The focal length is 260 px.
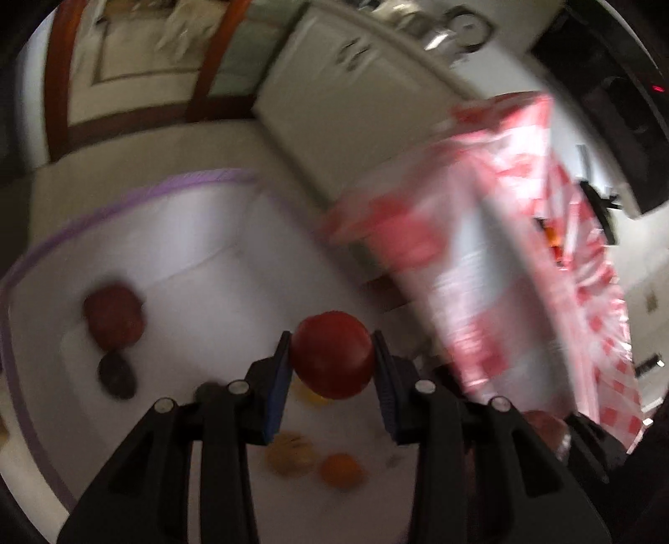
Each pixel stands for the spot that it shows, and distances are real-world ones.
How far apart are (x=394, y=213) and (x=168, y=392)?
225 millimetres

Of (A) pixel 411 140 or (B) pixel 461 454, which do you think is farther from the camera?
(A) pixel 411 140

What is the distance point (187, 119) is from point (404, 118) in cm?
104.7

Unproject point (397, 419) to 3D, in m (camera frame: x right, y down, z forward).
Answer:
(0.020, 0.044, 0.069)

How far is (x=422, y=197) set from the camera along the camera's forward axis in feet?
0.45

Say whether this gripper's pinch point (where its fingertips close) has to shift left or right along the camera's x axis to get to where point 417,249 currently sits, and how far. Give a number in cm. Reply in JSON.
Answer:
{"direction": "right", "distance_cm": 4.4}

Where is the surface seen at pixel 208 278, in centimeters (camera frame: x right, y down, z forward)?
(-13.1, 0.3, 24.6)

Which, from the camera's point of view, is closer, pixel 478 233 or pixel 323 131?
pixel 478 233

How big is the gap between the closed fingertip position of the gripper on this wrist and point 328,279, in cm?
8.8

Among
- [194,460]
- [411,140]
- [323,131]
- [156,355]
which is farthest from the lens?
[323,131]

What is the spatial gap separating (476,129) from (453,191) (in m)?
0.19

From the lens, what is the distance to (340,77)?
748 mm

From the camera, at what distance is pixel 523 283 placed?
0.439 feet

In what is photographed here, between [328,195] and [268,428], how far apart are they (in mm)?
1017

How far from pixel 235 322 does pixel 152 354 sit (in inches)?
3.60

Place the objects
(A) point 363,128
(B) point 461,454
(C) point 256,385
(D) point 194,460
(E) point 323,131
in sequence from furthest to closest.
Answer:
(E) point 323,131 > (A) point 363,128 > (D) point 194,460 > (C) point 256,385 > (B) point 461,454

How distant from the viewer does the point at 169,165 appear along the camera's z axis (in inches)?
31.63

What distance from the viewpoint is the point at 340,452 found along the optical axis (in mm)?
226

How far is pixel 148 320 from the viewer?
191mm

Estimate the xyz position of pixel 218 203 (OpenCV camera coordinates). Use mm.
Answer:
(-99, -62, 199)

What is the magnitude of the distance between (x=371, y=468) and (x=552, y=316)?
22.5cm

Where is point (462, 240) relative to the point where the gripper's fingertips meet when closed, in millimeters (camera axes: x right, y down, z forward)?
(74, -55, 3)

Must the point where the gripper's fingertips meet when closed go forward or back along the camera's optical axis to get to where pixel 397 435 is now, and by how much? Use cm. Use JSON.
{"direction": "back", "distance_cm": 6.5}

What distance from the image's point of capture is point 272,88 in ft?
3.18

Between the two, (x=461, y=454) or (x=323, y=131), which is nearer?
(x=461, y=454)

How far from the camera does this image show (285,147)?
1.06m

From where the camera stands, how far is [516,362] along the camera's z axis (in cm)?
14.4
